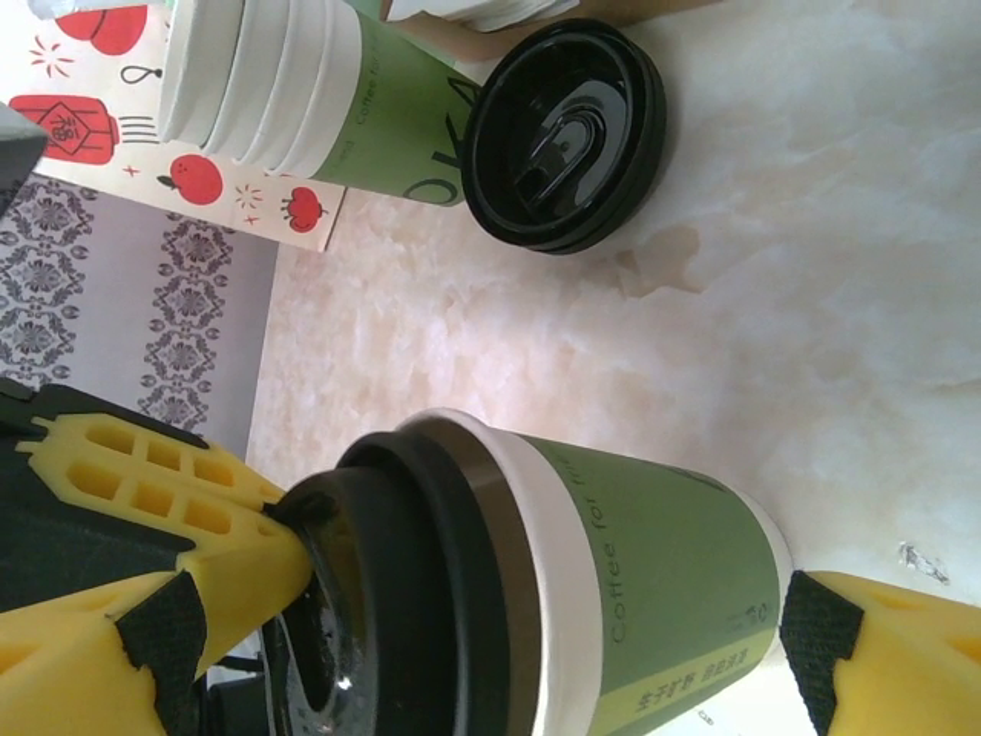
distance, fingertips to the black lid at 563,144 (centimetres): 20.9
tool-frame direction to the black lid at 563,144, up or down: up
